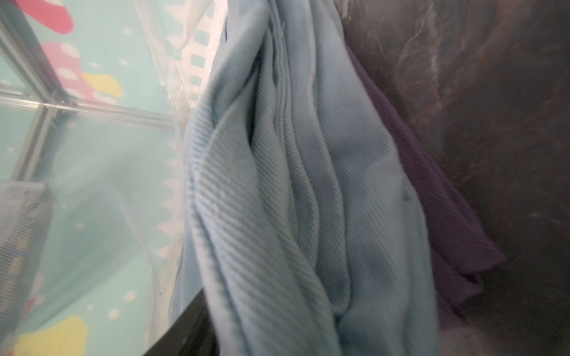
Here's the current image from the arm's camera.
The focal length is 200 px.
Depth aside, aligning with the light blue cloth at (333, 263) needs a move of 1in to the right and 1in up.
